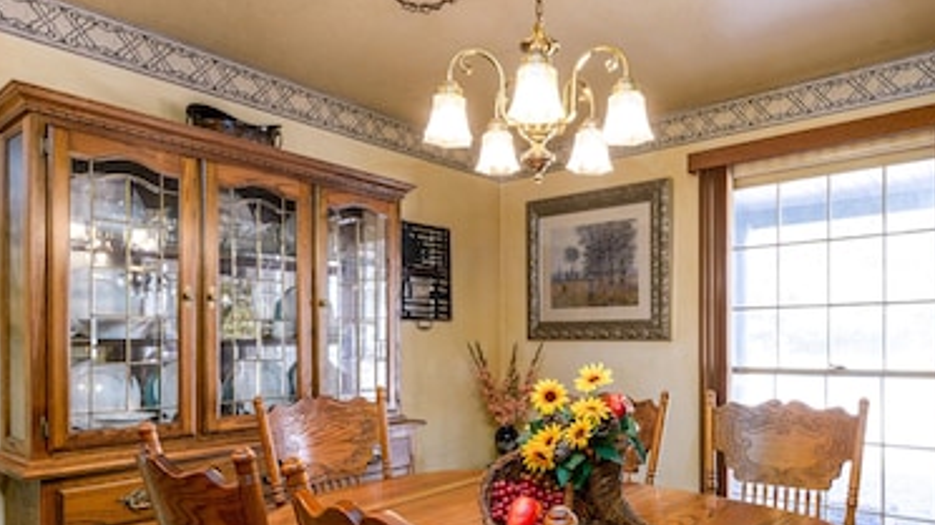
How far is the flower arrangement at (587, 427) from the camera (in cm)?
152.1
